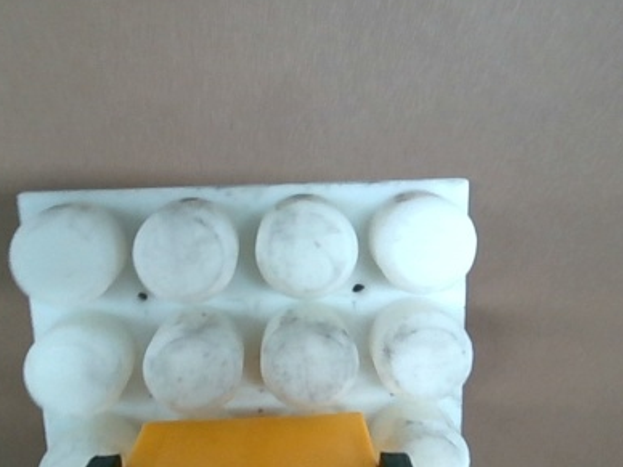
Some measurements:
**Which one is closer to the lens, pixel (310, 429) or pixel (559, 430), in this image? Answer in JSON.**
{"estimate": "pixel (310, 429)"}

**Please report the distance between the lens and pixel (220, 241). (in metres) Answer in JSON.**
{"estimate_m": 0.158}

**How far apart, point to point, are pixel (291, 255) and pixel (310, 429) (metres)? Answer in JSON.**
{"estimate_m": 0.044}

